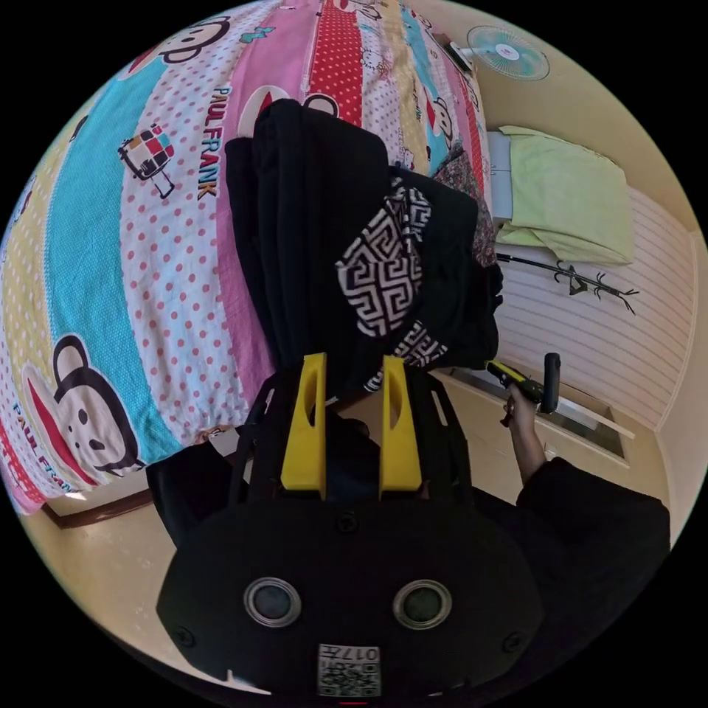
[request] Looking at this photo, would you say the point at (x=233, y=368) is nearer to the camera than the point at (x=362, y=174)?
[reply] Nope.
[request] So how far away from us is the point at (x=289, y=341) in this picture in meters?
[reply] Approximately 0.226 meters.
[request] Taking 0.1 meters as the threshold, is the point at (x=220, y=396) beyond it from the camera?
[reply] Yep.
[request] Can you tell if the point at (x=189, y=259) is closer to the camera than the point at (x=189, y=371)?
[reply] Yep.
